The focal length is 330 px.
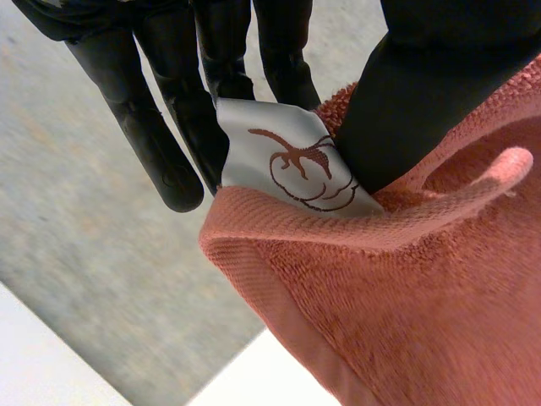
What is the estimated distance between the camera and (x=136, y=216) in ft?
2.156

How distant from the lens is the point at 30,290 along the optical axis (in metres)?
0.609

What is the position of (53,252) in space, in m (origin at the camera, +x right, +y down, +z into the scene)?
(-0.409, 0.088, 0.618)

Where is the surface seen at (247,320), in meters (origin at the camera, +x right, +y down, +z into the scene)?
(-0.053, 0.252, 0.726)

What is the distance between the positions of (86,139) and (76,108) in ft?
0.199

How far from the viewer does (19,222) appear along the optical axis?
0.601 metres

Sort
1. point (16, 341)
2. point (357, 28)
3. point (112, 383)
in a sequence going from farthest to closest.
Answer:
1. point (357, 28)
2. point (112, 383)
3. point (16, 341)

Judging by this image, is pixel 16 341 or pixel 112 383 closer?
pixel 16 341

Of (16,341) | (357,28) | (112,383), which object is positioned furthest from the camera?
(357,28)

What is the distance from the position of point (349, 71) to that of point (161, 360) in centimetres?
76.2

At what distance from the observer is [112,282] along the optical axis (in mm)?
648

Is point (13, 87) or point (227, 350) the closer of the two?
point (13, 87)

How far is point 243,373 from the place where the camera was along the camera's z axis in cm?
64.7

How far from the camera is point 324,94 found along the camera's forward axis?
0.759m

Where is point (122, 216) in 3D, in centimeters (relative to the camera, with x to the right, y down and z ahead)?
(-29.2, 2.0, 65.0)

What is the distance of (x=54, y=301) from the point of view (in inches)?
24.42

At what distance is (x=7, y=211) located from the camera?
1.953 feet

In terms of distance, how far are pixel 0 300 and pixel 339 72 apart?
81.3 centimetres

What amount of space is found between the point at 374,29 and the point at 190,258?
0.684m

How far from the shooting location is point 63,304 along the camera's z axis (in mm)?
625

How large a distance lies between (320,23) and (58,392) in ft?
2.845

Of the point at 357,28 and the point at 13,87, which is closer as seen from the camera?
the point at 13,87

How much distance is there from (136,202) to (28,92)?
273 millimetres
